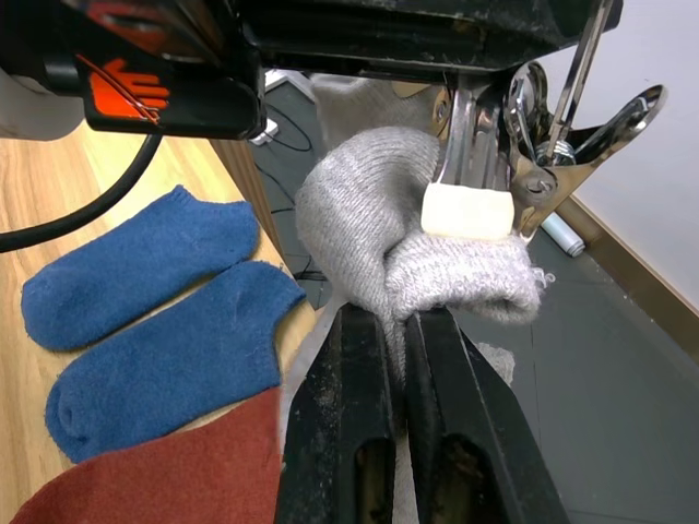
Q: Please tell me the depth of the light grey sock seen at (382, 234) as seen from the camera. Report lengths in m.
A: About 0.086 m from the camera.
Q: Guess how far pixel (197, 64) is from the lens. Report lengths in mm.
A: 78 mm.
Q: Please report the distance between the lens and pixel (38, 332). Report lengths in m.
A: About 0.288 m.
